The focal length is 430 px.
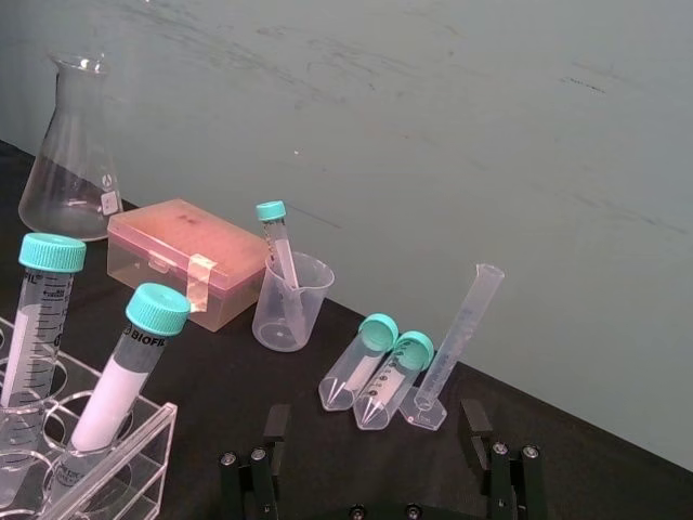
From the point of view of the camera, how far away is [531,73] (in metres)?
0.533

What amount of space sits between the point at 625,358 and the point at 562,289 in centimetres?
13.3

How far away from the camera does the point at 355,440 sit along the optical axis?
0.293m

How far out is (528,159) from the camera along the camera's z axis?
0.564 meters

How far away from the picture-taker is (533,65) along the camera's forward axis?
53.0 centimetres

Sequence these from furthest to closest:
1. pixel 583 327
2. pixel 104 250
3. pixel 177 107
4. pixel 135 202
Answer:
pixel 135 202 > pixel 177 107 > pixel 583 327 > pixel 104 250

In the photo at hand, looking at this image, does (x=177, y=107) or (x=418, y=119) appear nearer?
(x=418, y=119)

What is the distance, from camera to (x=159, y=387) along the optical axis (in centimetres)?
27.9

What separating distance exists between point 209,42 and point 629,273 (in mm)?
706

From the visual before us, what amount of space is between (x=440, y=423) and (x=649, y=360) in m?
0.437

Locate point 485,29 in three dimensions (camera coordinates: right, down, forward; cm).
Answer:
(17.1, -30.0, 53.5)

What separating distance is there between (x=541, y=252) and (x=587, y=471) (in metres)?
0.322

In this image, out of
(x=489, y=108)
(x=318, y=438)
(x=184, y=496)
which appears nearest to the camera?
(x=184, y=496)

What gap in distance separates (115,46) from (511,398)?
32.53 inches

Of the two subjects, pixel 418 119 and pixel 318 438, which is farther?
pixel 418 119

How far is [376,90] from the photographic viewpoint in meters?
0.603

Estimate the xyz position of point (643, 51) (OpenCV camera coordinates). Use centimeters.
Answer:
(33.9, -24.9, 49.0)

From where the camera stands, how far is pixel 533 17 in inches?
20.26

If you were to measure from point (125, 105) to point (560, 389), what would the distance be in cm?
88.3

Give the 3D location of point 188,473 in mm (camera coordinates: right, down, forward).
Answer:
(-90, 115, 236)

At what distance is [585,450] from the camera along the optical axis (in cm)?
36.5

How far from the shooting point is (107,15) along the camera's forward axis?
72.0cm

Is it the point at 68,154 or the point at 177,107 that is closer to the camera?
the point at 68,154
